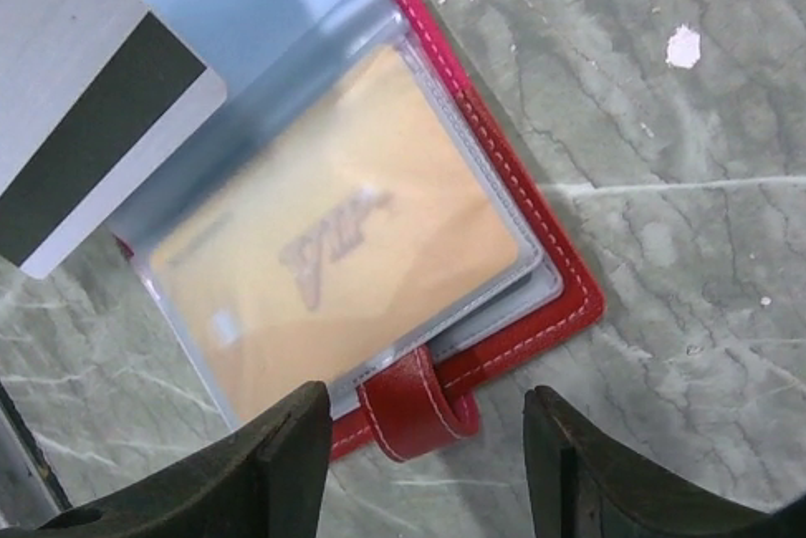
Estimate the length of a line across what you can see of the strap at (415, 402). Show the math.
True size ≈ 2.3 cm
Edges: (396, 363), (438, 448)
Apparent size = √((438 − 396)² + (448 − 363)²) = 95 px
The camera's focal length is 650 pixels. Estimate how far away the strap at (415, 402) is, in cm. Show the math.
Depth = focal length × true size / apparent size = 650 × 2.3 / 95 = 15.7 cm
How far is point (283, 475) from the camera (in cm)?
10.6
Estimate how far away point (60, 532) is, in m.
0.064
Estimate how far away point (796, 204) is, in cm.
13.2
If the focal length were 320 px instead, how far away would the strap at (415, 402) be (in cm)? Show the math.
Depth = focal length × true size / apparent size = 320 × 2.3 / 95 = 7.7 cm
